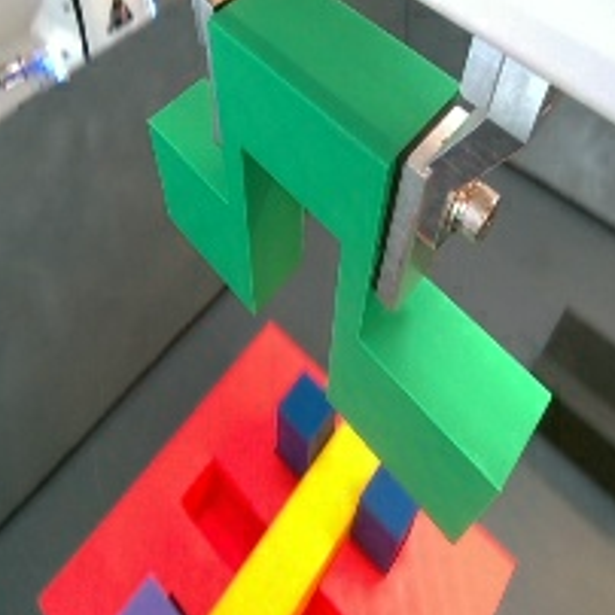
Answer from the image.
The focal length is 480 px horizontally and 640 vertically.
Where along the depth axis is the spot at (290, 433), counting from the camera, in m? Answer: 0.323m
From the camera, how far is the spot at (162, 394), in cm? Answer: 44.5cm
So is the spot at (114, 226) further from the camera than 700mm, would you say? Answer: No
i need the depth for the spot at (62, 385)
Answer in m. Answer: 0.405m
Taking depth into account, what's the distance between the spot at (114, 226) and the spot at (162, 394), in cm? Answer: 12.5cm
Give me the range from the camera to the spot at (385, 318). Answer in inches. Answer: 6.6in
